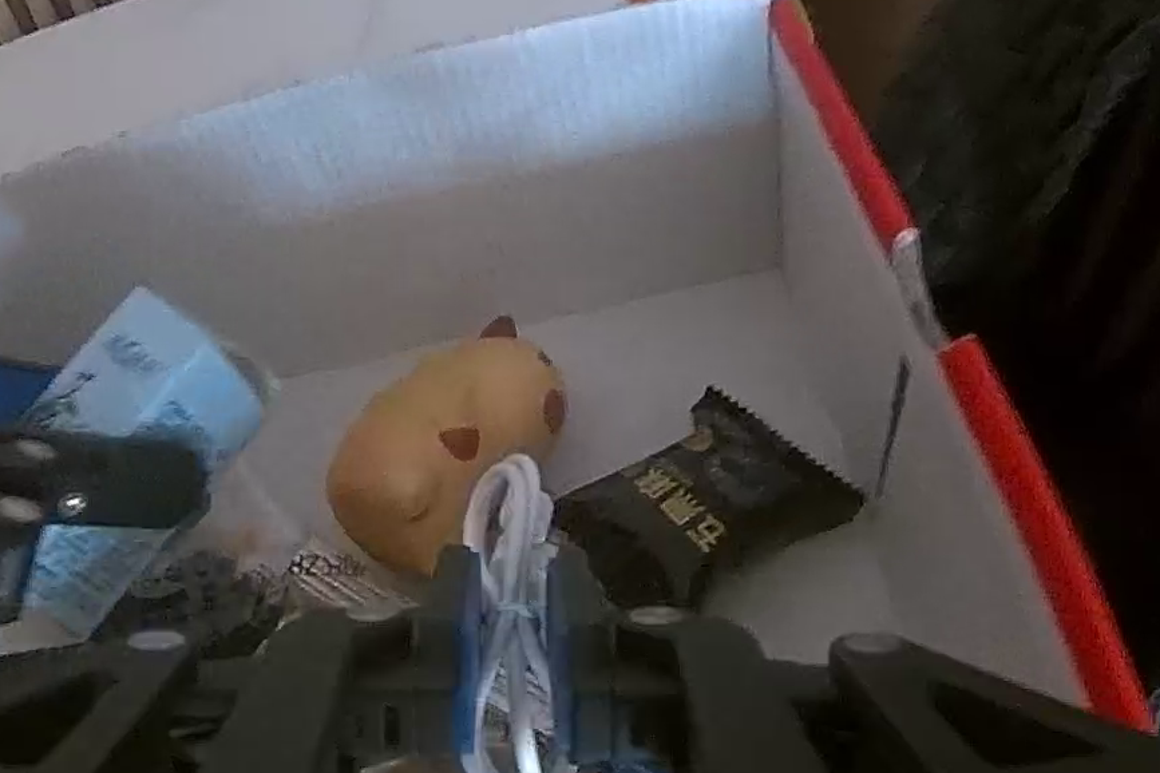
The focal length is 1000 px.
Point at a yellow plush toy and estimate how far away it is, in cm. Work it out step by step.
Pixel: (489, 397)
Edges: (351, 537), (537, 347)
Size in the image = √((537 - 351)² + (537 - 347)²) = 266 px
Actual size ≈ 7.2 cm
Depth = focal length × actual size / size in the image = 1000 × 7.2 / 266 = 27.1 cm
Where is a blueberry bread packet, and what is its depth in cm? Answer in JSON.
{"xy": [727, 495], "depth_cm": 24.3}
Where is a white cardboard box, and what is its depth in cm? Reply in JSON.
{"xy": [660, 187], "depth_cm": 29.6}
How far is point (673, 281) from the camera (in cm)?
32.7
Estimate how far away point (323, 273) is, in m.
0.307
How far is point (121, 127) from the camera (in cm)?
46.6
